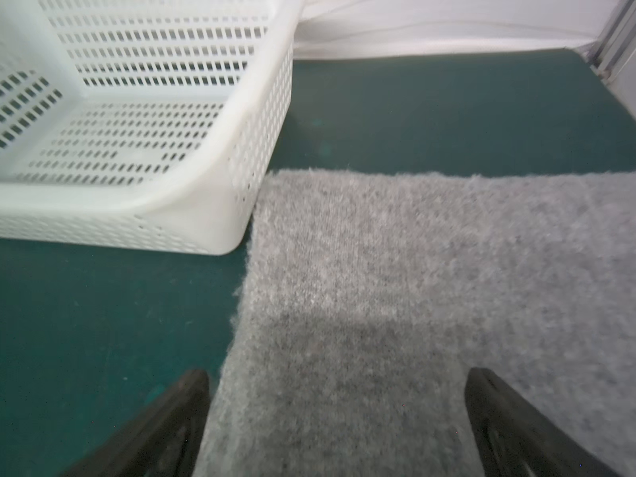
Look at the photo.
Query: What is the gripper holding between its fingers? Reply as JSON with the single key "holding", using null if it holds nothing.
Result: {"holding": null}
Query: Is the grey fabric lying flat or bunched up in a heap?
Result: Lying flat
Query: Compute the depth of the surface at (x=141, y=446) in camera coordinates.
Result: 2.6 inches.
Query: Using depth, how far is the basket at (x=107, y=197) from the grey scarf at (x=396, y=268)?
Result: 5.9 inches.
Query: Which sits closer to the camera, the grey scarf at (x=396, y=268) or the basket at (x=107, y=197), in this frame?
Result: The basket.
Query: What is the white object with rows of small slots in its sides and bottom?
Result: A plastic basket
